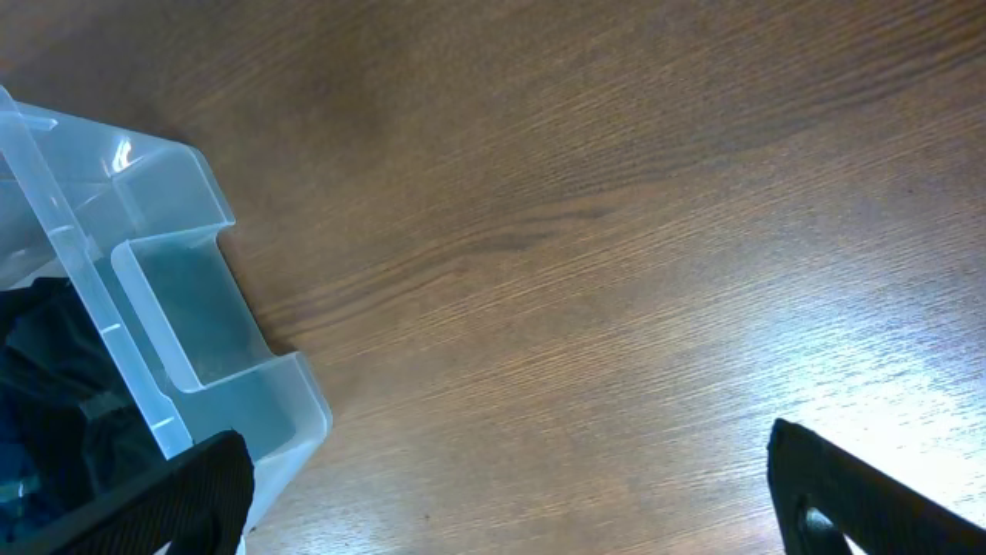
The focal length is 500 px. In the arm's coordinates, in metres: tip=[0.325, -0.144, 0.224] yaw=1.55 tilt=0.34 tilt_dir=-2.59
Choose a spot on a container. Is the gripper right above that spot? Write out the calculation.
Container: pixel (114, 208)
Spot straight below the gripper: (558, 279)
Error right in the picture ≈ -0.331 m
Error up in the picture ≈ 0.041 m
Picture right, in the arm's axes = (cos(yaw), sin(yaw)) = (cos(1.55), sin(1.55)) = (0.021, 1.000)
Picture up, in the arm's axes = (-sin(yaw), cos(yaw)) = (-1.000, 0.021)
Move = error right × picture right + error up × picture up = -0.331 × (0.021, 1.000) + 0.041 × (-1.000, 0.021) = (-0.048, -0.330) m
Goal = tip + move = (0.325, -0.144) + (-0.048, -0.330) = (0.277, -0.474) m
Length of the move = √((-0.048)² + (-0.330)²) = 0.333 m
Lined up (within 0.02 m)? 0.333 ≥ 0.02, so no
